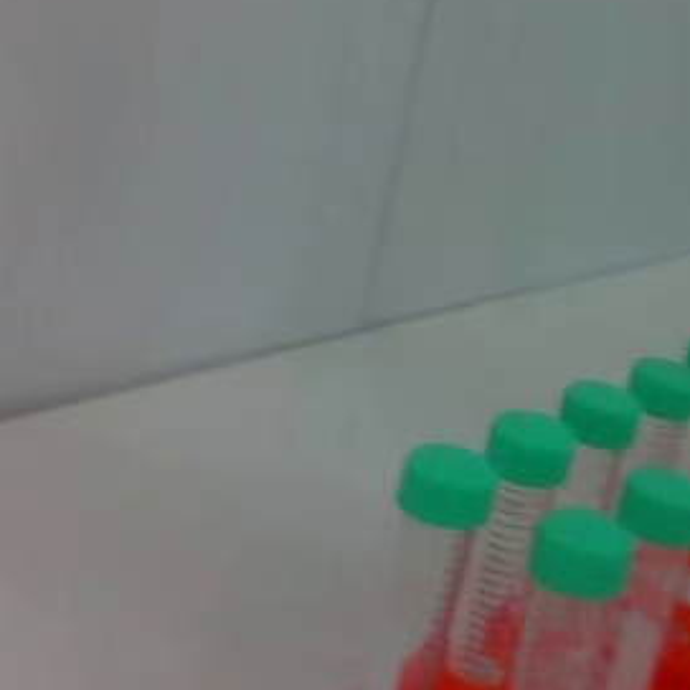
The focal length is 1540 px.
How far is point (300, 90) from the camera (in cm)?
64.9
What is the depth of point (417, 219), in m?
0.748
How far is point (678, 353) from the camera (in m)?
0.818
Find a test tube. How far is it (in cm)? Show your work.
Pixel: (584, 551)
Edge pixels: (518, 658), (595, 675)
Apparent size = √((595 - 518)² + (675 - 658)²) = 79 px
Real size ≈ 1.7 cm
Distance = focal length × real size / apparent size = 1540 × 1.7 / 79 = 33.1 cm
